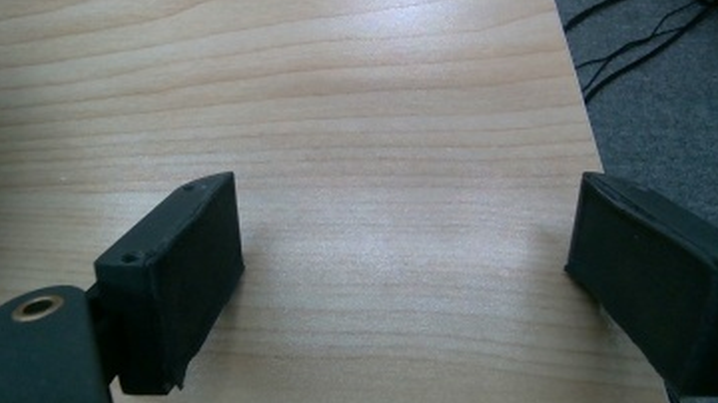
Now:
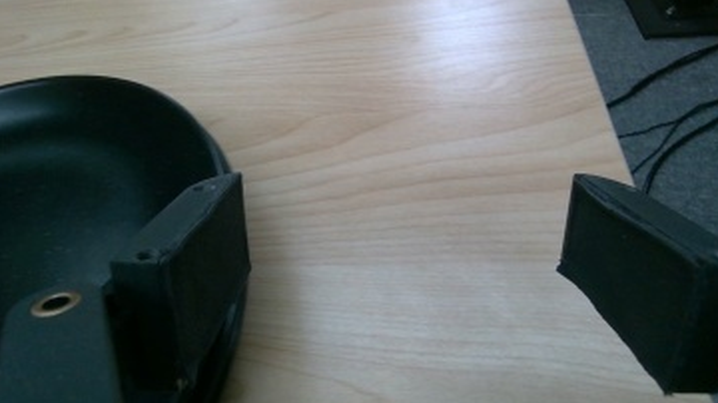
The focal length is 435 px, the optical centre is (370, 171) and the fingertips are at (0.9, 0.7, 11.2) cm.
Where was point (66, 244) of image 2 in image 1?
out of view
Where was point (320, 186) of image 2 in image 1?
[126, 75]
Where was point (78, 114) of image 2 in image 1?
out of view
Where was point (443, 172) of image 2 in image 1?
[316, 59]
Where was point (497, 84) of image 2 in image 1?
out of view
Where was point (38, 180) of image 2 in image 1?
out of view
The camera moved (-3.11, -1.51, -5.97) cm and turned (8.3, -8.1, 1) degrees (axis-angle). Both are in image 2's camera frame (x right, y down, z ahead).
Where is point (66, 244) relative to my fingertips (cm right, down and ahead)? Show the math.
In image 1: out of view, so can't triangulate
Depth by eye ≈ 18.9 cm
Right of the camera = (x - centre x) · depth / focal length = (66 - 370) · 18.9 / 435 = -13.2 cm
Down from the camera = (y - centre y) · depth / focal length = (244 - 171) · 18.9 / 435 = 3.2 cm
From the fingertips = (right, down, depth) - fingertips = (-13.2, 3.2, 18.9) - (0.9, 0.7, 11.2) = (-14.1, 2.5, 7.7) cm
Would closing now pinch that exact spot? no
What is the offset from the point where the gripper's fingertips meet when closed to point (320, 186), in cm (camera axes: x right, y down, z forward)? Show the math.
In image 1: (126, 75)
Lens distortion: small
Corrected for the turn = (126, 75) rotated by (-8.3, 8.1, -1) degrees = (204, 147)
Parallax in x = 204 - 320 = -116 px
Pixels from centre = 204 - 370 = -166 px
Depth = (focal length · move right - pixels from centre · move ahead) / parallax = (435 · (-3.11) - (-166) · (-5.97)) / (-116) = (-1352.85 - 991.02) / (-116) = -2343.87 / (-116) = 20.2 cm
Right of the camera = (x - centre x) · depth / focal length = (320 - 370) · 20.2 / 435 = -2.3 cm
Down from the camera = (y - centre y) · depth / focal length = (186 - 171) · 20.2 / 435 = 0.7 cm
From the fingertips = (right, down, depth) - fingertips = (-2.3, 0.7, 20.2) - (0.9, 0.7, 11.2) = (-3.2, 0.0, 9.0) cm
Would closing now pinch that exact spot? no
